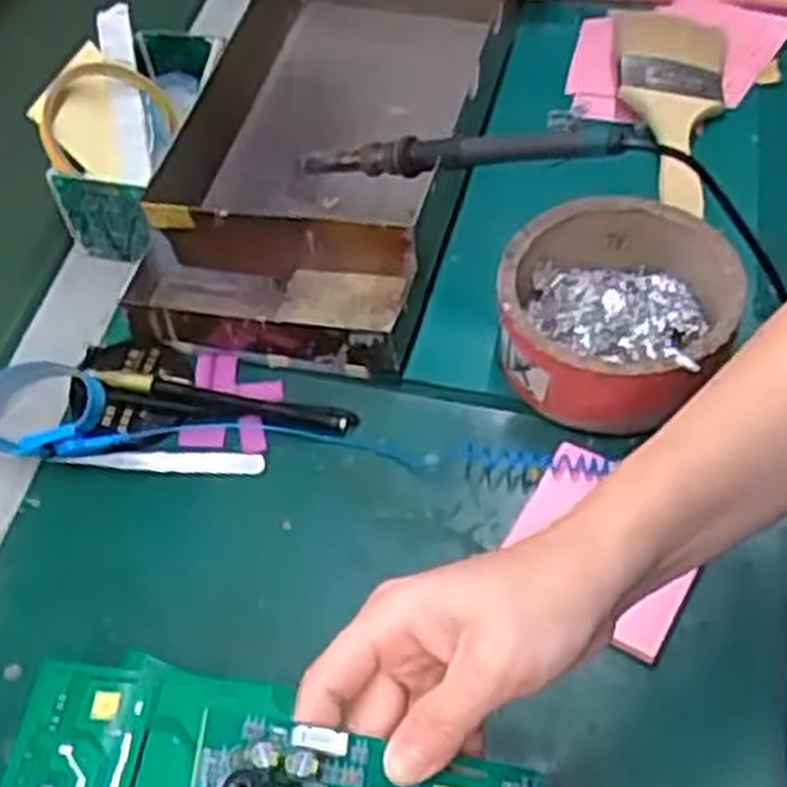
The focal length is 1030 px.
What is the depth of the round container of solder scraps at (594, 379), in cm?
55.1
